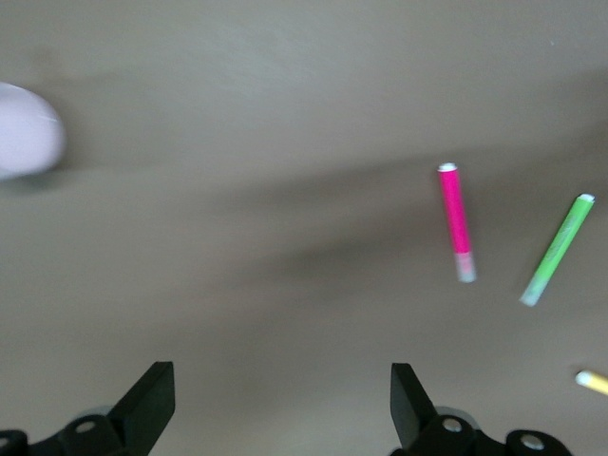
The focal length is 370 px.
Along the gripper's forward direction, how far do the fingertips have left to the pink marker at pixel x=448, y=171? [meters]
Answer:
About 0.211 meters along the axis.
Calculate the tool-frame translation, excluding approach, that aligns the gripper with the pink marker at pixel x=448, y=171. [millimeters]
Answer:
The gripper should go 151 millimeters right and 104 millimeters up.
